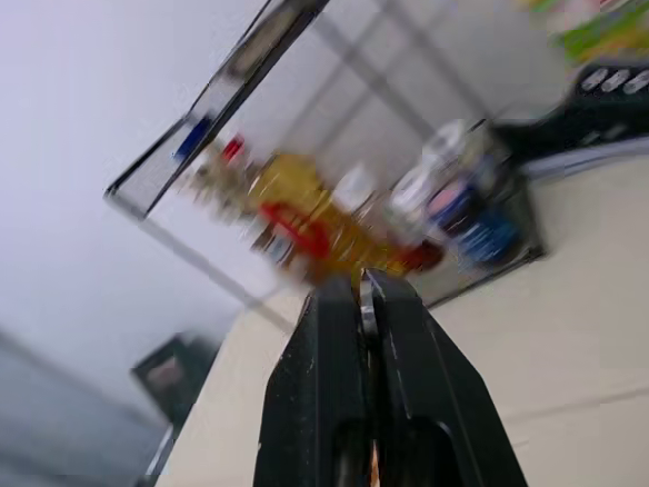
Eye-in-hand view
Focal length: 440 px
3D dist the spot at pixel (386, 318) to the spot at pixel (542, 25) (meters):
0.444
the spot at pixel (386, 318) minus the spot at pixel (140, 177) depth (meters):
-0.396
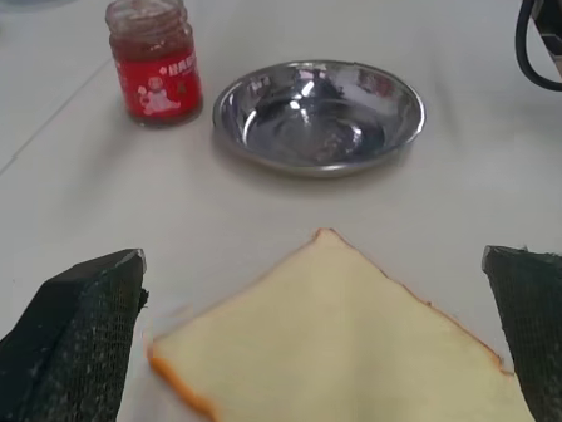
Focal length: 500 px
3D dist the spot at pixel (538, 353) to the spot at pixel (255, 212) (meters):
0.214
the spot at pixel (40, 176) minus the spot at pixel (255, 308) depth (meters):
0.104
